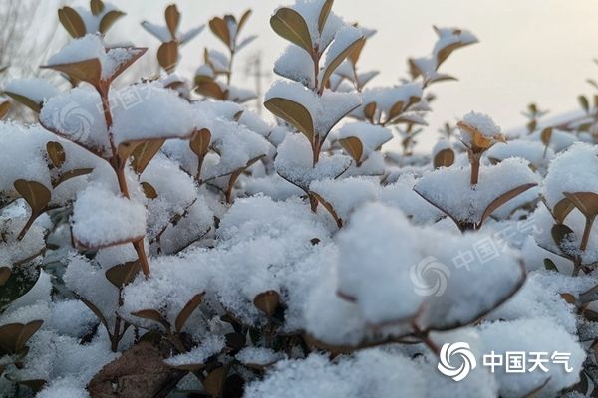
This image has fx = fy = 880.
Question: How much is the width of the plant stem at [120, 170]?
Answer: ~0.3 cm

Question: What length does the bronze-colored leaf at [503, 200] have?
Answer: ~2.8 cm

